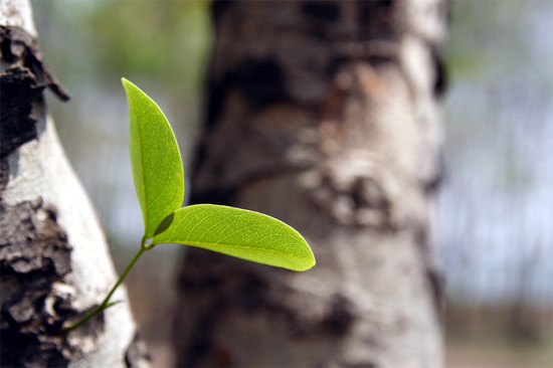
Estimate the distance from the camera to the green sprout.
Somewhere near 14.1 centimeters.
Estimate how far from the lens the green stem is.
It's about 14.1 centimeters away.
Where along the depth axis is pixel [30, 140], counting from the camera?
Somewhere near 15.8 centimeters.
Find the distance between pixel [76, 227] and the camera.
16.5 centimeters or so.
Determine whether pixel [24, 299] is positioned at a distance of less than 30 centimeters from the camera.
Yes
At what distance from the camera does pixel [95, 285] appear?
It's 16.2 centimeters away.
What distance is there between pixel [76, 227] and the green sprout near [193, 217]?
I'd say 3.8 centimeters.
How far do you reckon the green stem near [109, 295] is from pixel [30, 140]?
Approximately 4.1 centimeters.
